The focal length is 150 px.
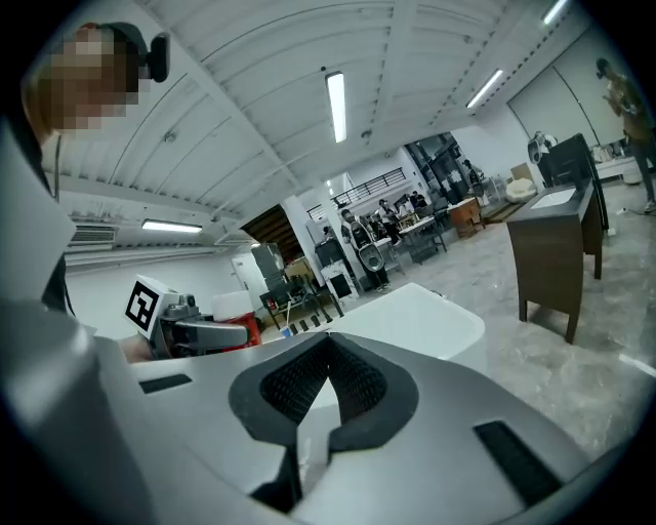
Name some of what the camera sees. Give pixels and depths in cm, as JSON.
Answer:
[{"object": "tub", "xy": [410, 314], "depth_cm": 77.6}]

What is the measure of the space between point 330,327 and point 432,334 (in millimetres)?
694

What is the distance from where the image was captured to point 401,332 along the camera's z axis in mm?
689

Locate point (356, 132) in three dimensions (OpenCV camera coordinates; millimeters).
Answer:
(541, -2429, 2543)

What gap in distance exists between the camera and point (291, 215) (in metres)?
3.779

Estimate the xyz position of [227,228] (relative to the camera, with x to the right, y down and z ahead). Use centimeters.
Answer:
(-266.4, -75.1, 362.1)

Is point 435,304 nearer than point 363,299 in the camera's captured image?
Yes

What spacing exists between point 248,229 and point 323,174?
8.381ft

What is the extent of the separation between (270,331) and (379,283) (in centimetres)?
259.0

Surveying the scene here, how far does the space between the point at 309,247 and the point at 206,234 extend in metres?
2.715

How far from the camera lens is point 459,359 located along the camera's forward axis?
38.0 centimetres

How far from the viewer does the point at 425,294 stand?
84.6cm

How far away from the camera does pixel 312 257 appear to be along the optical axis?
3719 mm

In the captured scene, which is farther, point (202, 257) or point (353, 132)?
point (202, 257)

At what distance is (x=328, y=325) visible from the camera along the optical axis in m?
1.106

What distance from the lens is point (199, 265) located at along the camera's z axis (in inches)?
138.63

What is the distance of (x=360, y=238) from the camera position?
259.2 centimetres

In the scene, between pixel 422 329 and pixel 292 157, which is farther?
pixel 292 157
